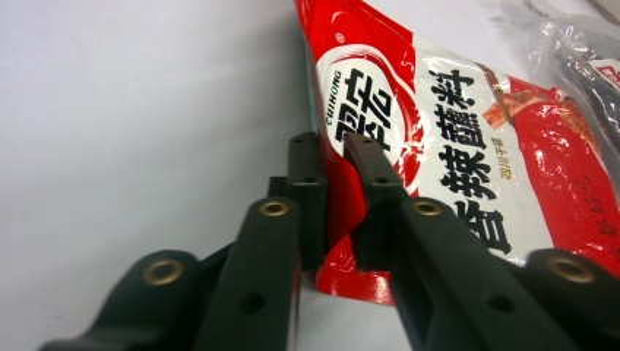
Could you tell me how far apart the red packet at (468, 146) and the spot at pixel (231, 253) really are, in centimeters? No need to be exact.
14 centimeters.
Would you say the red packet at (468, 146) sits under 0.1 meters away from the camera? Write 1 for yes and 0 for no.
0
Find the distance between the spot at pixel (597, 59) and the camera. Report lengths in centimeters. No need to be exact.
23 centimeters.
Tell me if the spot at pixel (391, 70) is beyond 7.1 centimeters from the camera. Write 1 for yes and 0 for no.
1
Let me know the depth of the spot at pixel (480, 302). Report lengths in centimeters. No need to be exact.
5 centimeters.
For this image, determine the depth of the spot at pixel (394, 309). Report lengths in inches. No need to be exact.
4 inches.
